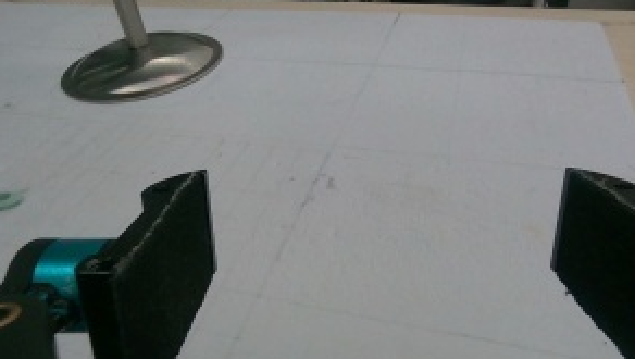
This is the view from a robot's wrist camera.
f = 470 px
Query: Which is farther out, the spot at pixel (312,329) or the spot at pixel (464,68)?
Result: the spot at pixel (464,68)
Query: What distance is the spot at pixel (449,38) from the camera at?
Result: 17.4 inches
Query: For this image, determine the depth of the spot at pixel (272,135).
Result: 13.2 inches
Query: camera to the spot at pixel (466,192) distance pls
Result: 10.6 inches
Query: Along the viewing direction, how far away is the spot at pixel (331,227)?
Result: 10.2 inches
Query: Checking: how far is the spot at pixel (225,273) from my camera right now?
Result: 9.4 inches
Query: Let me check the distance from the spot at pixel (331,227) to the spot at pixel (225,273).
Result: 2.4 inches
